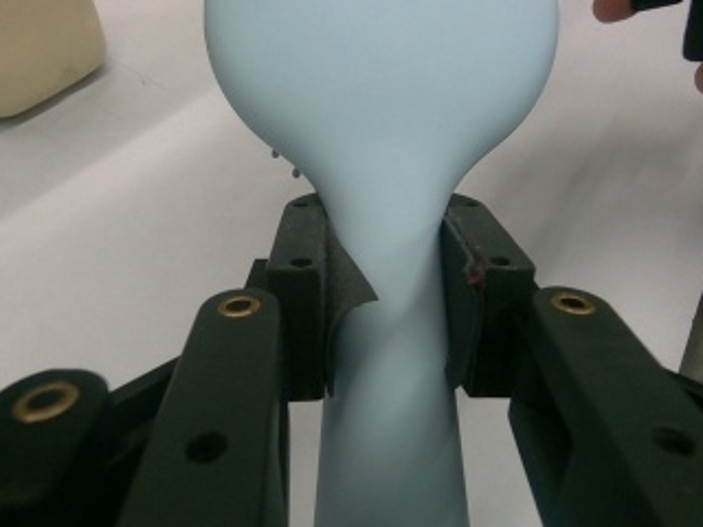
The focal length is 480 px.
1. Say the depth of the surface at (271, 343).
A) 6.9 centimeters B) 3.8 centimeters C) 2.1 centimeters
A
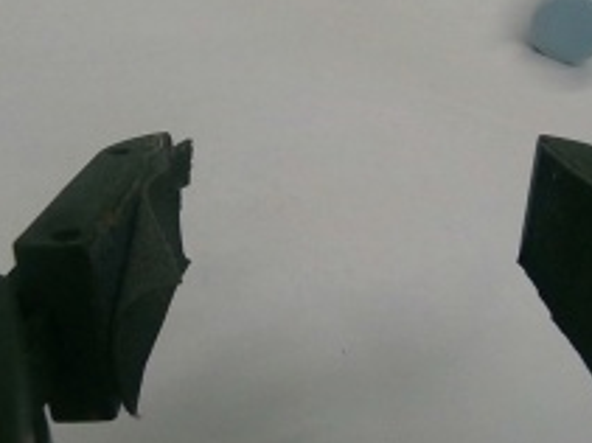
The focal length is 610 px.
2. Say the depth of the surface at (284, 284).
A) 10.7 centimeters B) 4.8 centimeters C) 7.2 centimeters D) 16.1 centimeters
D
